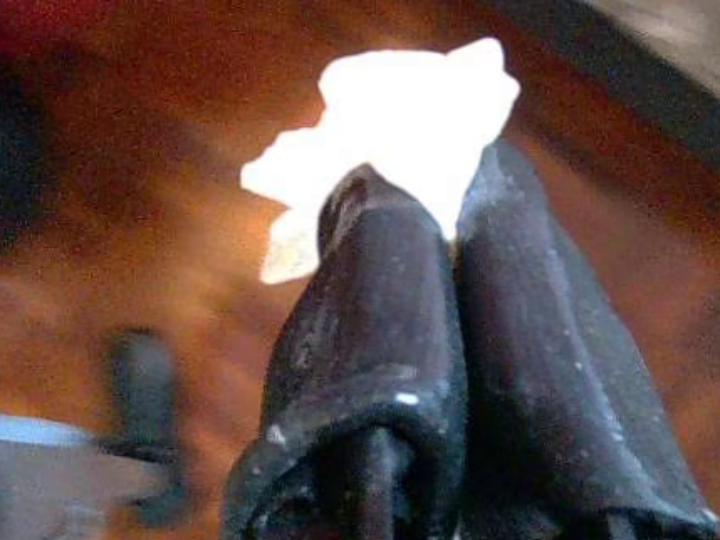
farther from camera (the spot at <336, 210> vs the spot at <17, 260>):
spot at <17, 260>
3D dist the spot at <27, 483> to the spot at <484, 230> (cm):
38.8
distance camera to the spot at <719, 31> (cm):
34.2
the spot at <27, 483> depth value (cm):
38.2
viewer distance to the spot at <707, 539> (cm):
5.9
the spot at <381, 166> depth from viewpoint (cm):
7.5
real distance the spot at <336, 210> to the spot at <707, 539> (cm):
4.8
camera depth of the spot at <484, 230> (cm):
6.6
